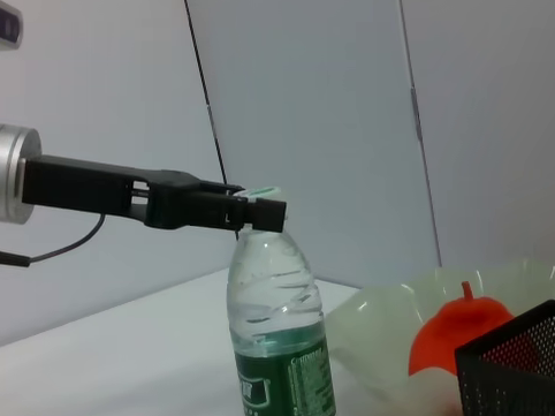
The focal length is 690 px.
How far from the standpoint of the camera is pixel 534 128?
1.725ft

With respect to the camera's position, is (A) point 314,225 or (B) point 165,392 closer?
(B) point 165,392

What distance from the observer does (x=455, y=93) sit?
581mm

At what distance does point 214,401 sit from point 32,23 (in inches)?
20.02

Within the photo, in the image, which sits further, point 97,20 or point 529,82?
point 97,20

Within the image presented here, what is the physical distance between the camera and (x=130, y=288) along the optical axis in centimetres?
92.4

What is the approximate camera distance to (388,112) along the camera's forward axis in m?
0.66

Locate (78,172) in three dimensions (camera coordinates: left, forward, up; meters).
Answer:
(0.114, 0.407, 0.020)

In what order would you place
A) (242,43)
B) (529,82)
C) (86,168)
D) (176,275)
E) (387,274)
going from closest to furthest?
(86,168) → (529,82) → (387,274) → (242,43) → (176,275)

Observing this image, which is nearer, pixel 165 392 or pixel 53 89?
pixel 165 392

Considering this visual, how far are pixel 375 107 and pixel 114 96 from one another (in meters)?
0.37

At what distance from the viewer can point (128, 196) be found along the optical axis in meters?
0.41

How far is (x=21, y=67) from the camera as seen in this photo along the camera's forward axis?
82.6 cm

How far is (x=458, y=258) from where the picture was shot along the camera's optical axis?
0.63 meters

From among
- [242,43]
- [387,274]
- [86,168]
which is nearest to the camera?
[86,168]

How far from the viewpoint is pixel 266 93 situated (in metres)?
0.82

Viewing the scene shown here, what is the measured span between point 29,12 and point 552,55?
0.59 metres

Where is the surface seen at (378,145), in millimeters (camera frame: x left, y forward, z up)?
(-99, 683, 61)

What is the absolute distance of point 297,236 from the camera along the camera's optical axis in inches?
33.84

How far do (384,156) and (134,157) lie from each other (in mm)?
369

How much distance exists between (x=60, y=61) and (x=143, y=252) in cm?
26.0

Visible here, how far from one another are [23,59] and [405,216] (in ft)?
1.57

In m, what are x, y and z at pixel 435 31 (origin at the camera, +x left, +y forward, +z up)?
(-0.131, 0.580, 0.145)
